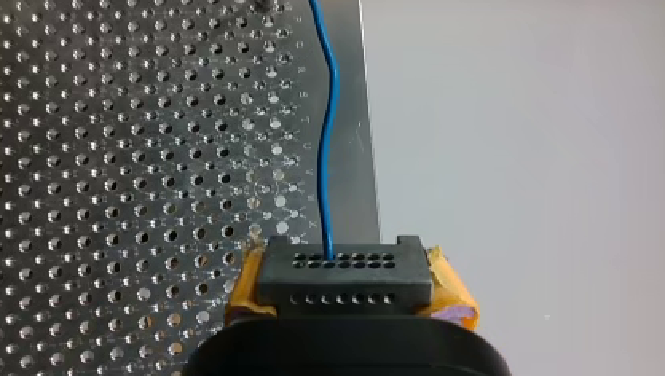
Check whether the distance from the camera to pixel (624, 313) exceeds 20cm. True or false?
True.
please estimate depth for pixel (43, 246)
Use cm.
34.1cm.
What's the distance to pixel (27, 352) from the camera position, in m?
0.331m.
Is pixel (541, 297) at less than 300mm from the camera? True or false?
False.
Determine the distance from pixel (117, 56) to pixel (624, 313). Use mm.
434mm.
